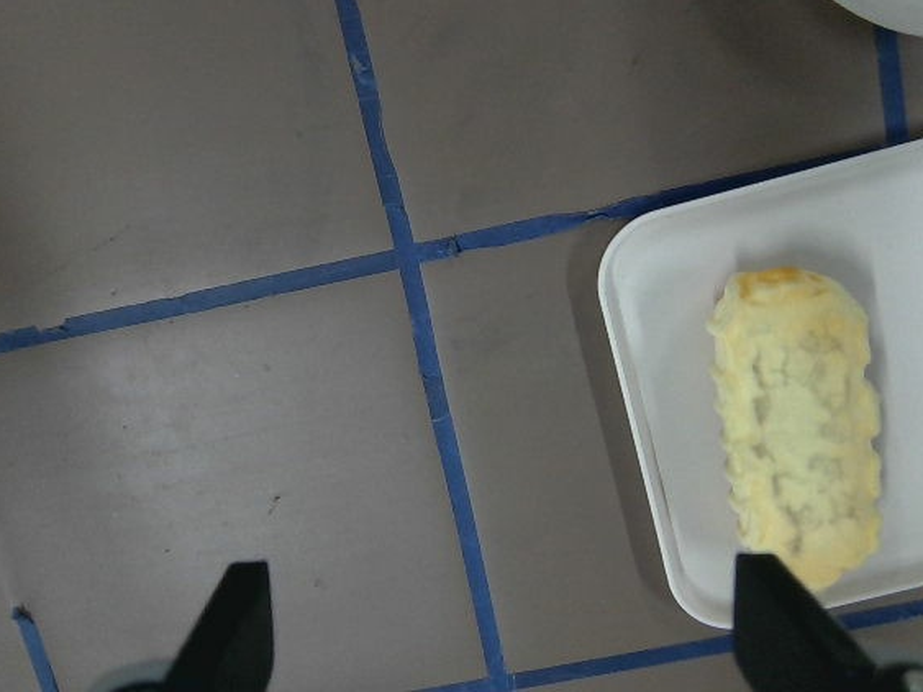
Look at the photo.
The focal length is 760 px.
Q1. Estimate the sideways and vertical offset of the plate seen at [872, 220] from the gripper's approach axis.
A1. 7.6 inches to the right; 2.8 inches up.

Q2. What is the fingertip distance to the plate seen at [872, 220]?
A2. Approximately 11.6 inches.

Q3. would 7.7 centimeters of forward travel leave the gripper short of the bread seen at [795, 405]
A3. yes

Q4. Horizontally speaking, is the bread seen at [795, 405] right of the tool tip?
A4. yes

